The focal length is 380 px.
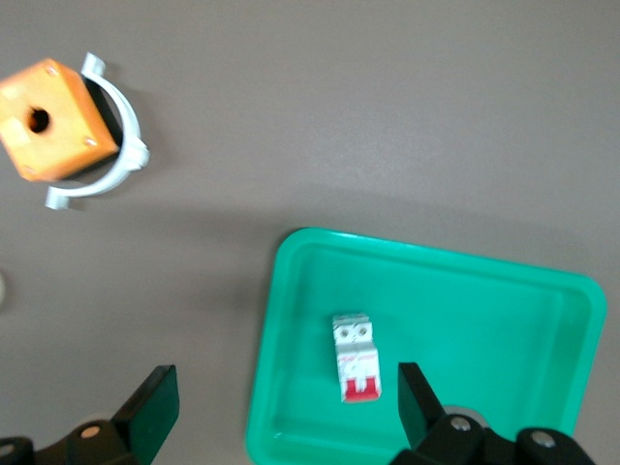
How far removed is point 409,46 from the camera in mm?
360

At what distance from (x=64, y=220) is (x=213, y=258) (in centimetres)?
15.8

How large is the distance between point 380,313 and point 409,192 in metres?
0.129

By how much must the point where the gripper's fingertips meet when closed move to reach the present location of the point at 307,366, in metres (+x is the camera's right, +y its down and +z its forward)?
(0.006, 0.082, 0.237)

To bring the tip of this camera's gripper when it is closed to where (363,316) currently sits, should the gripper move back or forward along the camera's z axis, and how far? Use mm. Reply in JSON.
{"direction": "forward", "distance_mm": 213}

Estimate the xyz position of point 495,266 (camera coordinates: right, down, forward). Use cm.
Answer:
(17.8, 3.2, 36.3)

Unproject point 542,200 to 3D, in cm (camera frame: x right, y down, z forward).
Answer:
(23.5, -3.5, 37.9)

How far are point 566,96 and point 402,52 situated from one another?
0.550 ft

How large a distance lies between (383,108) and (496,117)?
11.3 cm

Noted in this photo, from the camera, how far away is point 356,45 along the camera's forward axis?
1.181 feet

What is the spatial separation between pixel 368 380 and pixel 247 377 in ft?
0.468

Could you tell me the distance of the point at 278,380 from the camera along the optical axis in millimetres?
399

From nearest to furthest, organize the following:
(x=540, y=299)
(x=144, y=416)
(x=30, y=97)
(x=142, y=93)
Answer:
(x=144, y=416)
(x=30, y=97)
(x=142, y=93)
(x=540, y=299)

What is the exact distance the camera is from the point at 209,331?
0.397 metres

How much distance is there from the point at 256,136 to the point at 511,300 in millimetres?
313

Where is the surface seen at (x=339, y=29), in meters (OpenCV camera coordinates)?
(0.026, -0.197, 0.358)

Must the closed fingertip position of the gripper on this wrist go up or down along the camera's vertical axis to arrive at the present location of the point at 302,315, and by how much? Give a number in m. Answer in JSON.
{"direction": "down", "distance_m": 0.026}

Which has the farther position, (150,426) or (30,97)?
(30,97)

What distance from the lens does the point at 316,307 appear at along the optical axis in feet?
1.290

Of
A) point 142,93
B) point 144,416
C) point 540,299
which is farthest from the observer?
point 540,299

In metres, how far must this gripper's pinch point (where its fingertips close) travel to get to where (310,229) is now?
0.205

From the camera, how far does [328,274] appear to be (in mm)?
388

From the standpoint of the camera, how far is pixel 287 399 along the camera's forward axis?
40.6 centimetres

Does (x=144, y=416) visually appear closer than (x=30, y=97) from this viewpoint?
Yes

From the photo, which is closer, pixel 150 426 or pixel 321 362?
pixel 150 426

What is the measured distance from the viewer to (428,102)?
0.367m

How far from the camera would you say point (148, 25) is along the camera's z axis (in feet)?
1.173
